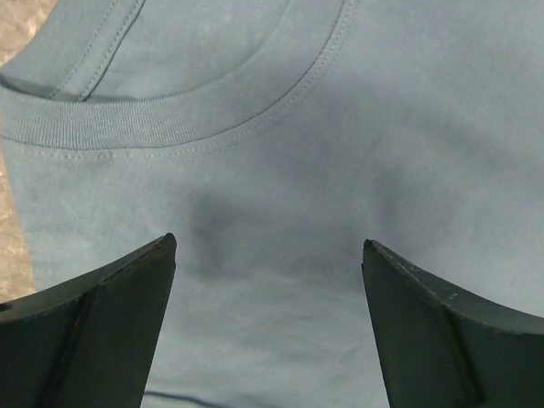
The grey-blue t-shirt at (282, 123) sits 5.6 centimeters from the gripper's fingertips.
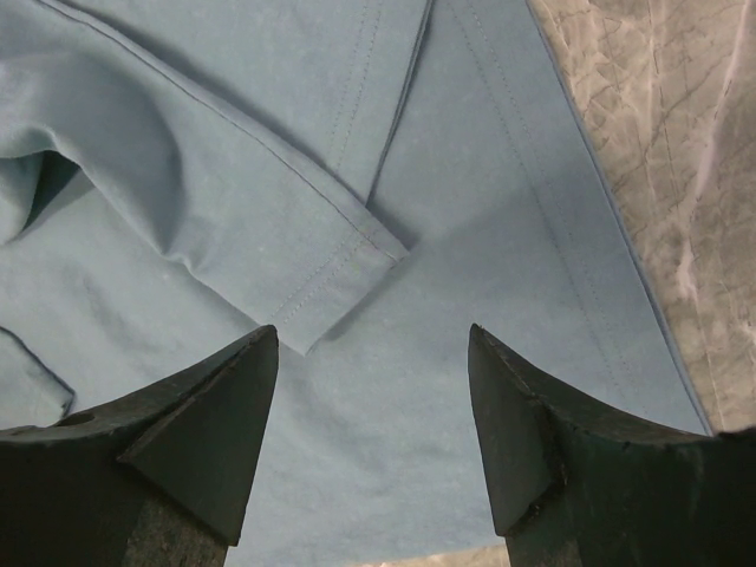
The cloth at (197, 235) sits 12.6 centimeters from the gripper's fingertips.
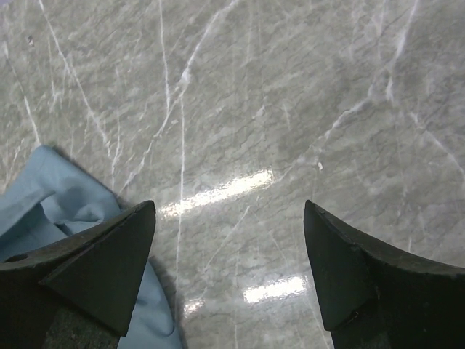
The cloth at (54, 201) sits 34.1 centimeters from the gripper's fingertips.
